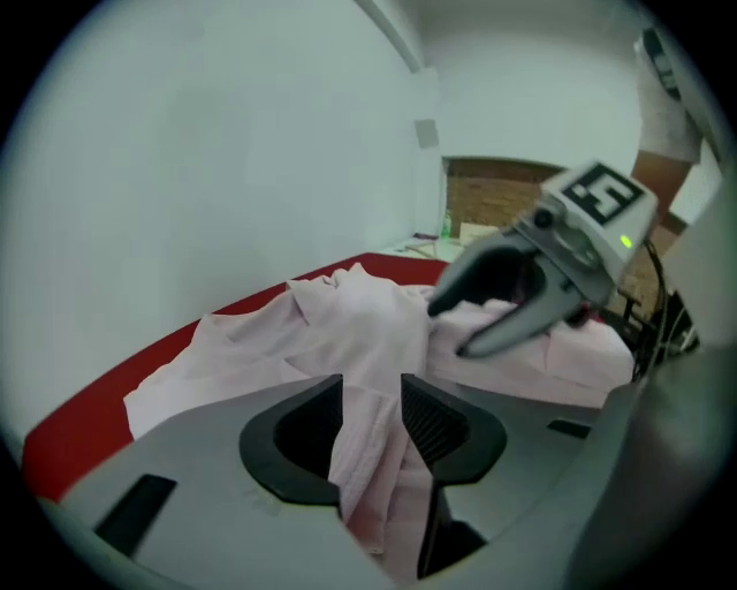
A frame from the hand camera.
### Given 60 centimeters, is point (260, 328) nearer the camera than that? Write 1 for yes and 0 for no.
1

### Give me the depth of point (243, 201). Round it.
31 centimeters

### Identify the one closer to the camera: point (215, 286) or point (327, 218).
point (215, 286)

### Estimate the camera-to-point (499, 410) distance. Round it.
5 centimeters

